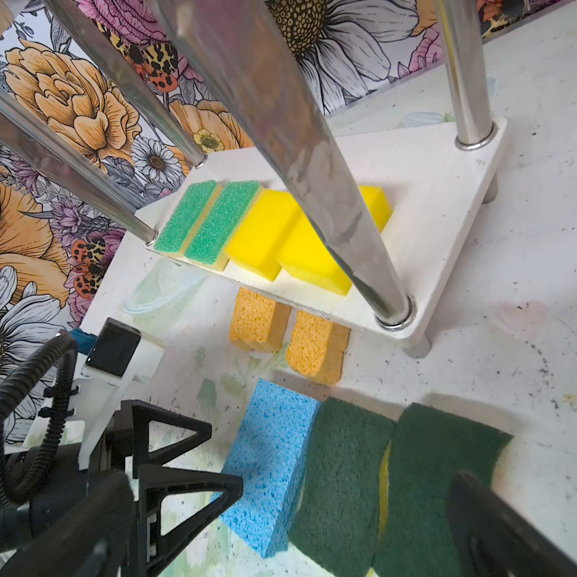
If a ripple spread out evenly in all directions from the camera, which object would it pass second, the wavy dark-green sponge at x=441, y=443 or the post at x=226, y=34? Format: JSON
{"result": "the wavy dark-green sponge"}
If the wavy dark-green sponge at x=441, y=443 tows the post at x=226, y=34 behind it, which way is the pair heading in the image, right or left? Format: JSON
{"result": "right"}
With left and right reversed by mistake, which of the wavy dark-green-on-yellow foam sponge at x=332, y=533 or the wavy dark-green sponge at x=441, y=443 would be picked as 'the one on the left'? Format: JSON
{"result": "the wavy dark-green sponge"}
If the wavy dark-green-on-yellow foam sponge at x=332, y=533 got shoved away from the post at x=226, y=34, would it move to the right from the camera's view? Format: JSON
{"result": "yes"}
